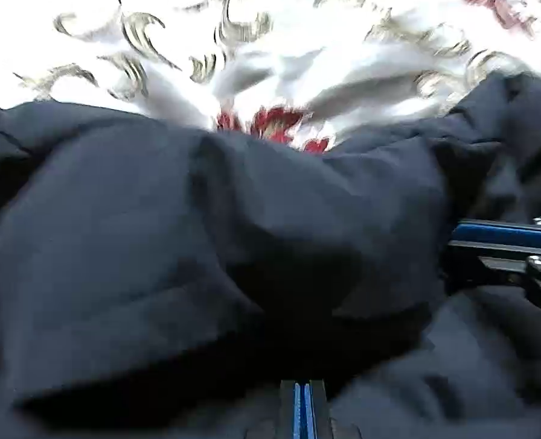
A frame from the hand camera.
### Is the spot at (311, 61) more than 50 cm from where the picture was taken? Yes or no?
No

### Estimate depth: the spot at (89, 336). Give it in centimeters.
10.0

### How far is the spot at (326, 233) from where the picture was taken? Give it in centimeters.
10.6

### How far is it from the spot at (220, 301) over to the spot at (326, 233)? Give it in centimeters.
3.8

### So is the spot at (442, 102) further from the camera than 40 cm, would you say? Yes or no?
No

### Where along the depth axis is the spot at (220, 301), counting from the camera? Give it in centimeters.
11.0

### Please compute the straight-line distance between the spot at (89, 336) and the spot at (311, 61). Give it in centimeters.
21.2

